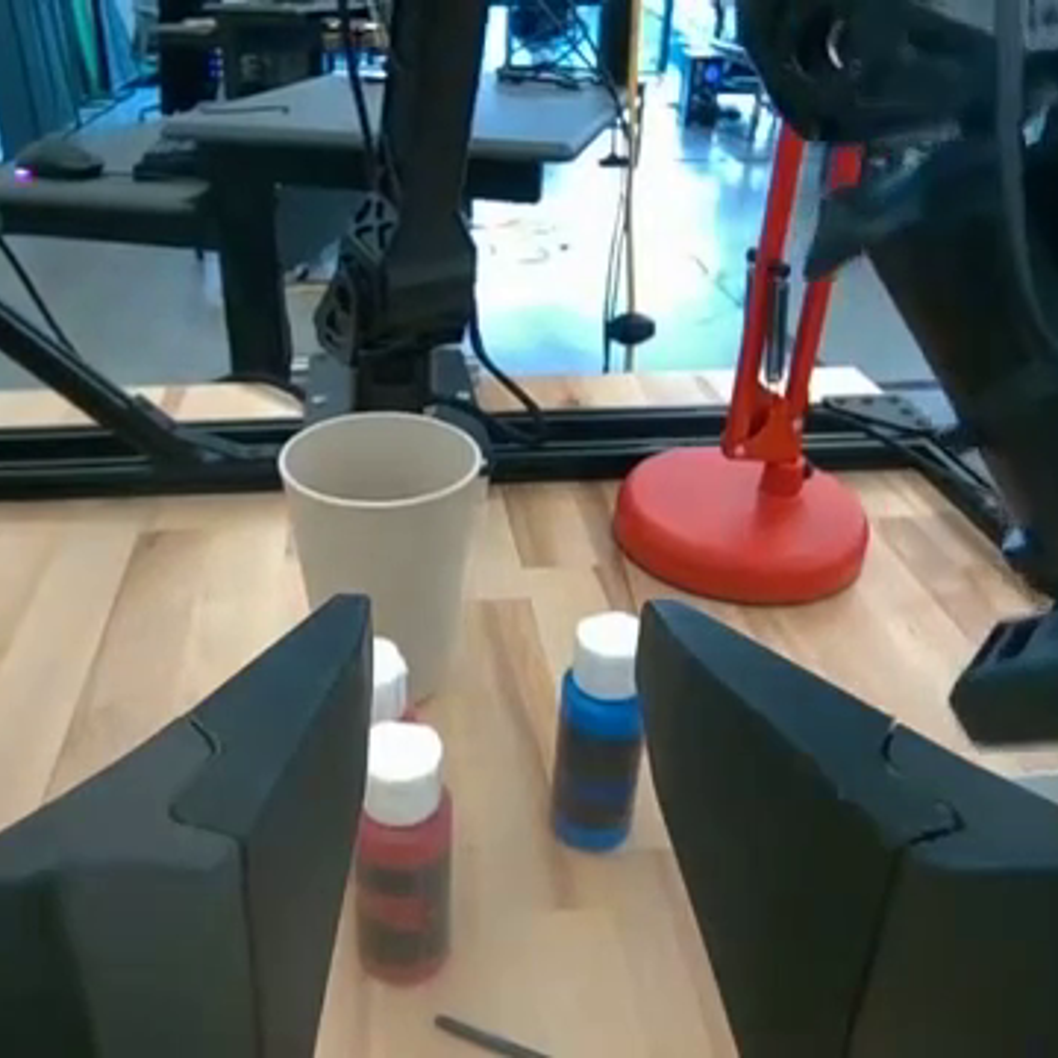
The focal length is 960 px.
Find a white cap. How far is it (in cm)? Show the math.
Position in the image: (401, 747)
Edges: (404, 724), (404, 824)
Span in the image = 824 − 724 = 100 px
True span ≈ 3.0 cm
Depth = focal length × true span ÷ span in the image = 960 × 3.0 ÷ 100 = 28.8 cm
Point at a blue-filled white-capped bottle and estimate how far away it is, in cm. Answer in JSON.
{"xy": [598, 730], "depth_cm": 35.1}
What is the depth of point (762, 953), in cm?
7.8
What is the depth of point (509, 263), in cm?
372.4
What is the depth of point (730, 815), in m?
0.08
